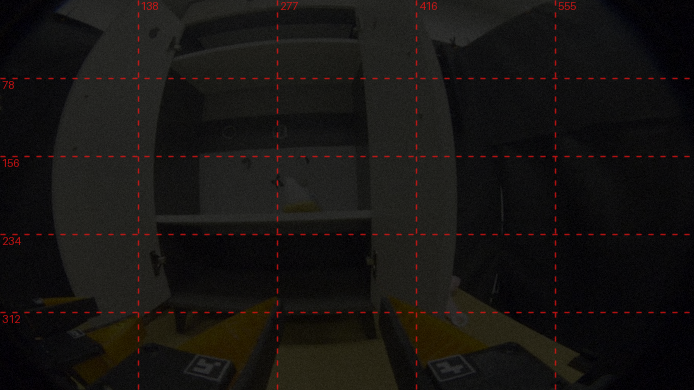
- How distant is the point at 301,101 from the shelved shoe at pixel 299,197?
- 42.8 cm
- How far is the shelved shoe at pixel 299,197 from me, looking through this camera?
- 45.9 cm
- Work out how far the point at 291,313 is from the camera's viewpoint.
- 39.9 cm
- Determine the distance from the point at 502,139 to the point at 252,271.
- 117.7 cm
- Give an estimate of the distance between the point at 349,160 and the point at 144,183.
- 55.6 cm
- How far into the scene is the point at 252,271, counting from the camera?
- 60.1 cm
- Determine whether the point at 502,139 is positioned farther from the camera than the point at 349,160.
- Yep
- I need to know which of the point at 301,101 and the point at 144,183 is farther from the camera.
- The point at 301,101
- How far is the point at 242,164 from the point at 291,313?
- 51.1 cm
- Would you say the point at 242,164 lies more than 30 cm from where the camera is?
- Yep
